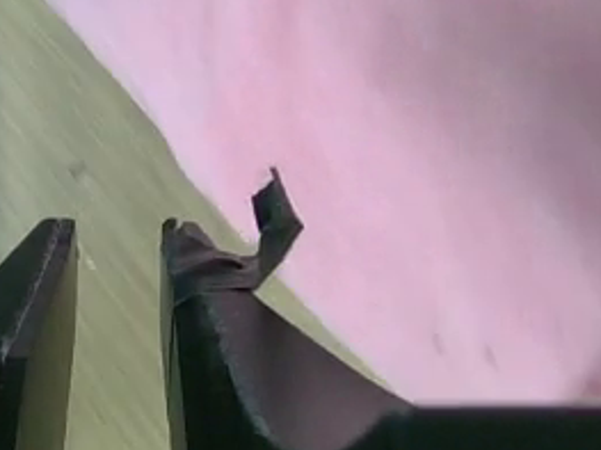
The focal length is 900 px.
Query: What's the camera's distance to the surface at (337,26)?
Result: 8.2 in
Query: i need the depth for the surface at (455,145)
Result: 7.8 in
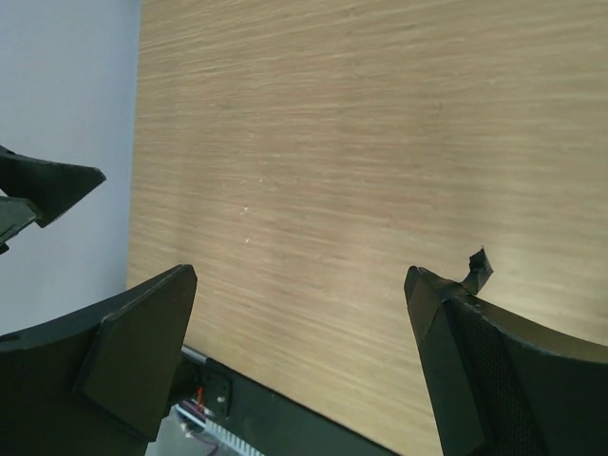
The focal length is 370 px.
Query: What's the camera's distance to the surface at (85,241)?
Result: 30.6 in
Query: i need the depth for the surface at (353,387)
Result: 18.9 in
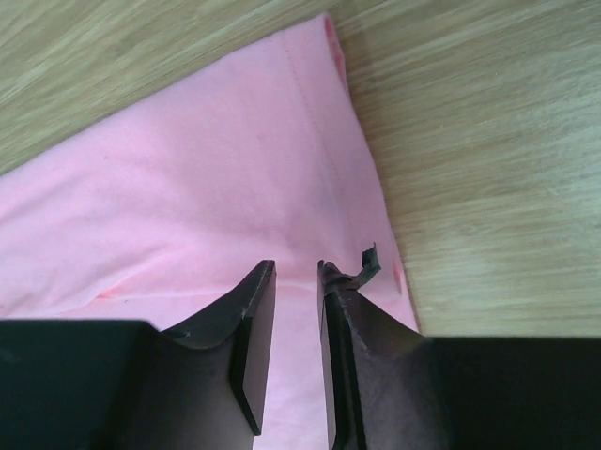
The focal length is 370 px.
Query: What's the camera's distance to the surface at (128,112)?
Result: 7.4 in
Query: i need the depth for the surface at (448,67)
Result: 5.0 in
